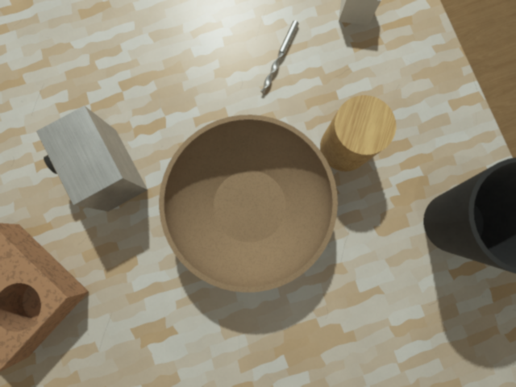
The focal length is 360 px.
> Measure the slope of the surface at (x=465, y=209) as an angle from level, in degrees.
around 85 degrees
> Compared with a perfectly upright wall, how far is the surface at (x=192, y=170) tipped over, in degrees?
around 40 degrees
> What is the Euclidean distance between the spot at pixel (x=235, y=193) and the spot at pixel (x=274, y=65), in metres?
around 0.120 m
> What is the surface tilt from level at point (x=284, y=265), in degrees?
around 55 degrees
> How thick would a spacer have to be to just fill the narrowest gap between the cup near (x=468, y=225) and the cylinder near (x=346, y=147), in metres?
around 0.056 m
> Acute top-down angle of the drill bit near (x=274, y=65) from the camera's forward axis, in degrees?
around 25 degrees
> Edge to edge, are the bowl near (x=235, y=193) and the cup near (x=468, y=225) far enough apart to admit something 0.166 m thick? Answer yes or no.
no
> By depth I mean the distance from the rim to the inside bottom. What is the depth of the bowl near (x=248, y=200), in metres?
around 0.040 m
